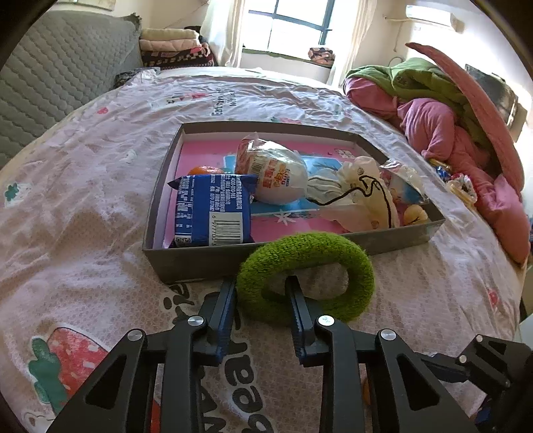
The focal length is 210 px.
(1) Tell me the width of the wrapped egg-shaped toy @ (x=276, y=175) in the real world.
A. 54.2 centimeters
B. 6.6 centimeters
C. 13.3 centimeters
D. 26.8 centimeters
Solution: B
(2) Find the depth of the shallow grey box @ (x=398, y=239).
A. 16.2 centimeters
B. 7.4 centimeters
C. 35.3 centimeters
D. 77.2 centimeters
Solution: A
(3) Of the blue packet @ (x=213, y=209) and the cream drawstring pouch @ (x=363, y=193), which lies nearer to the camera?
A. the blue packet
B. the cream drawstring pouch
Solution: A
